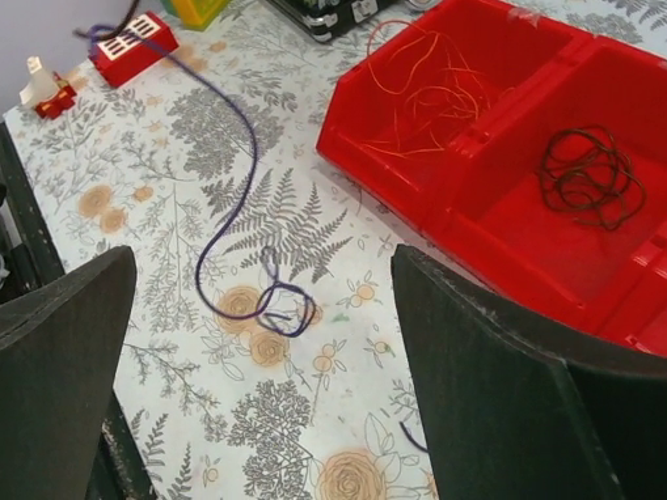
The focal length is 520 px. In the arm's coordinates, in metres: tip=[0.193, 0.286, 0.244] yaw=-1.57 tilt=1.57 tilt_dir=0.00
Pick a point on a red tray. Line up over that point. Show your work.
Red tray: pixel (551, 77)
Spot straight below the gripper: (375, 449)
Offset right in the picture ~ 0.157 m
Offset up in the picture ~ 0.202 m
Picture right, in the arm's axes = (cos(yaw), sin(yaw)) = (cos(-1.57), sin(-1.57)) = (0.001, -1.000)
Picture up, in the arm's axes = (-sin(yaw), cos(yaw)) = (1.000, 0.001)
Move = offset right * picture right + offset up * picture up = 0.157 * (0.001, -1.000) + 0.202 * (1.000, 0.001) = (0.202, -0.157) m
New position = tip + move = (0.193, 0.286) + (0.202, -0.157) = (0.395, 0.129) m
Length of the move = sqrt(0.202**2 + (-0.157)**2) = 0.256 m
Already lined up (within 0.02 m)? 0.256 >= 0.02, so no
